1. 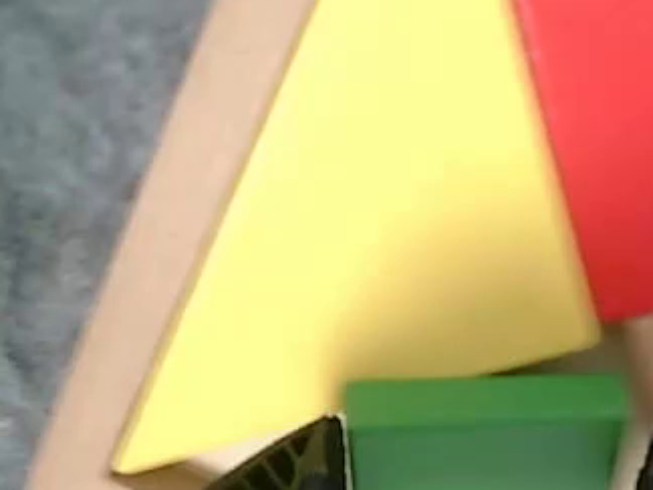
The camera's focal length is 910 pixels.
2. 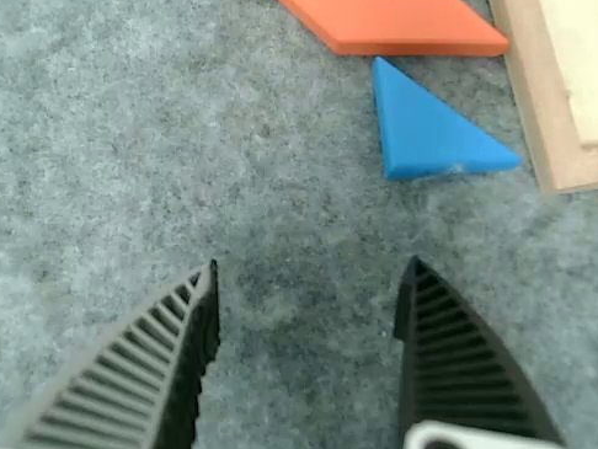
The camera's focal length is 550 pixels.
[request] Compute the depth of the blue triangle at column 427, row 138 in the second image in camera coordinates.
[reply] about 14.7 cm
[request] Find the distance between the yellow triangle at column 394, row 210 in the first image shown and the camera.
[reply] about 11.8 cm
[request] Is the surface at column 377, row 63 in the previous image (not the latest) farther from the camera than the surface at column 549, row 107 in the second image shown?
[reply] no
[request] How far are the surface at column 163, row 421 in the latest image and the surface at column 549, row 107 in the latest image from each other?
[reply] about 12.6 cm
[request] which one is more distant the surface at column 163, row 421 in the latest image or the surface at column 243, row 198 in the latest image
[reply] the surface at column 243, row 198 in the latest image
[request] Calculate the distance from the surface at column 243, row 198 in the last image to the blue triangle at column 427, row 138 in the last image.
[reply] about 5.2 cm
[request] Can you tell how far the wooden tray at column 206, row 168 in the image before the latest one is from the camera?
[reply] about 11.8 cm
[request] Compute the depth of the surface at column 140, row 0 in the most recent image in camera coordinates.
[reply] about 16.4 cm
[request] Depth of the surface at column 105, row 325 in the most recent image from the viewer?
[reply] about 14.5 cm
